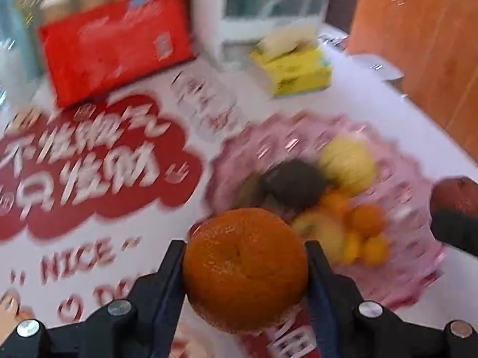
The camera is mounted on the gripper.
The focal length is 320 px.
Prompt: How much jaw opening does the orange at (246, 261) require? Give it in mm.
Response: 42mm

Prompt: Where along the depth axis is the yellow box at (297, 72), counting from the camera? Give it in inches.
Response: 21.0in

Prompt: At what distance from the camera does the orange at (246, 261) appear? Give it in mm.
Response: 96mm

